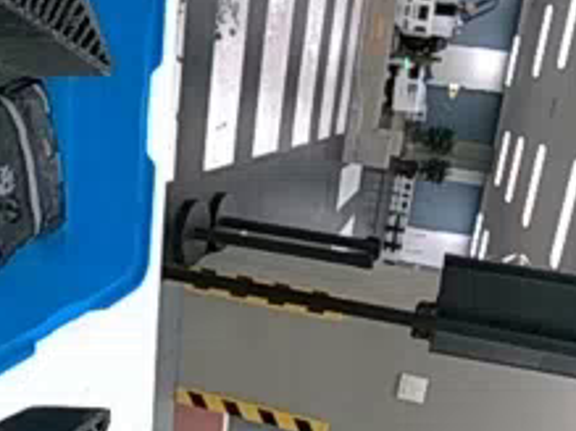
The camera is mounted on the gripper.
Q: How much distance separates the camera from the point at (301, 6)?
A: It's about 3.94 m away.
Q: At what distance from the camera does the point at (406, 219) appear?
A: Approximately 11.23 m.
Q: For the point at (198, 195) and the point at (285, 59), whose distance to the camera is larger?
A: The farther one is the point at (285, 59).
Q: Can you tell how far the point at (222, 337) is from the camera?
A: The depth is 2.78 m.
Q: Does the point at (430, 19) or the point at (366, 19) sit farther from the camera?
A: The point at (430, 19), I'd say.
Q: How far are the point at (285, 59) and the point at (222, 337) from each other?
A: About 1.95 m apart.
